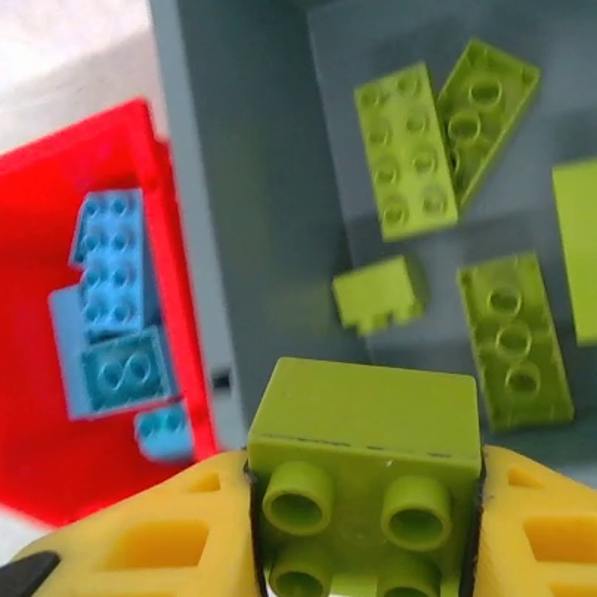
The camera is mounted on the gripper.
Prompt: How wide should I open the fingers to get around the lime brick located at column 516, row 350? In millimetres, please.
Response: 32mm

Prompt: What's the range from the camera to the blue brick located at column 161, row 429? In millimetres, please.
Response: 270mm

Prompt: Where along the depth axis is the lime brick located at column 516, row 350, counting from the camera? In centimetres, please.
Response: 22.5cm

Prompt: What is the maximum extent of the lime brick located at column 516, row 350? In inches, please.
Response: 2.6in

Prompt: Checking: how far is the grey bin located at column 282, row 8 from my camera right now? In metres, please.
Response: 0.252m

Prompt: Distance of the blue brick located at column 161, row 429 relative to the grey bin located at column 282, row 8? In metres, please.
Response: 0.199m

